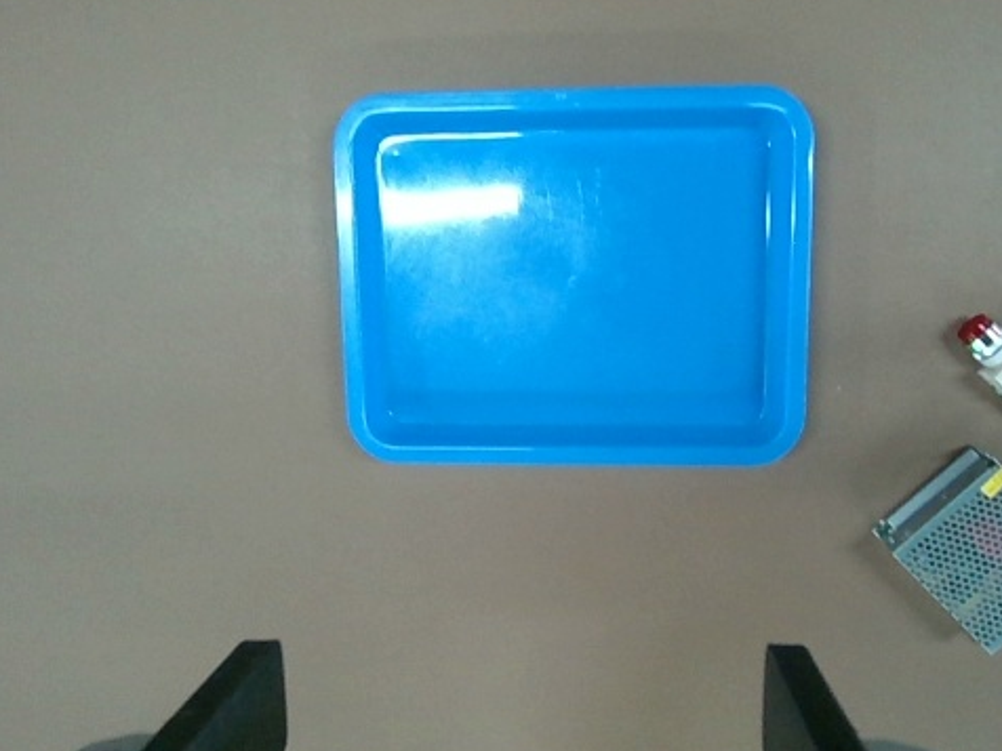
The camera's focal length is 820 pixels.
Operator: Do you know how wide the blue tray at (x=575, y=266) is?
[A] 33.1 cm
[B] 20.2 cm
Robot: [A] 33.1 cm
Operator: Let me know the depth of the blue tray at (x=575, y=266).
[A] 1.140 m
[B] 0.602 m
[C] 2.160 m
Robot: [B] 0.602 m
